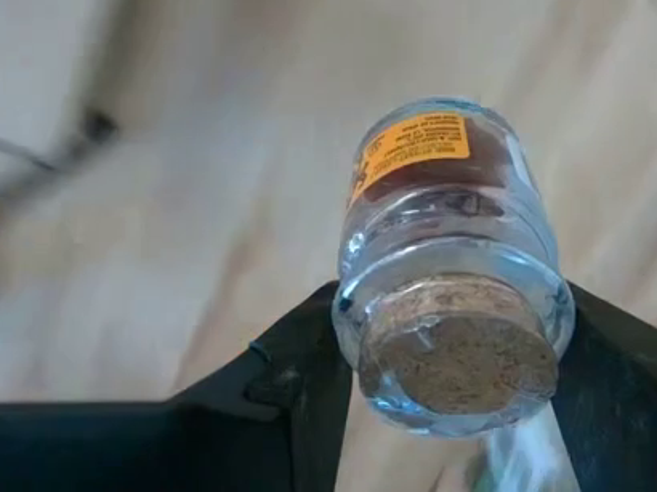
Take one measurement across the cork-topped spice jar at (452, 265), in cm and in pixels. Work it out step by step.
Real size ~ 3.7 cm
Edge pixels: (337, 300), (552, 236)
Size in the image = sqrt((552 - 337)**2 + (300 - 236)**2) = 224 px
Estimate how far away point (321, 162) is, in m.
0.25
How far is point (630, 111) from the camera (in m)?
0.25
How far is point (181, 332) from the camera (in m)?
0.27
